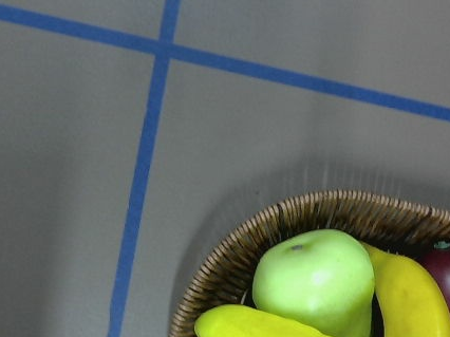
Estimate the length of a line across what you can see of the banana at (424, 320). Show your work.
True size ≈ 3.5 cm
Endpoints: (385, 327), (449, 316)
Apparent size = √((449 - 385)² + (327 - 316)²) = 65 px
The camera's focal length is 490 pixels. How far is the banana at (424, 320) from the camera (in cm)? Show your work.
Distance = focal length · true size / apparent size = 490 · 3.5 / 65 = 26.4 cm
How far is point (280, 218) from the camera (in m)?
0.31
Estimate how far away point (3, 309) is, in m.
0.32
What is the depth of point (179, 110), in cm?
33.3
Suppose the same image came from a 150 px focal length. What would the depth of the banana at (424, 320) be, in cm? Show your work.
Distance = focal length · true size / apparent size = 150 · 3.5 / 65 = 8.1 cm
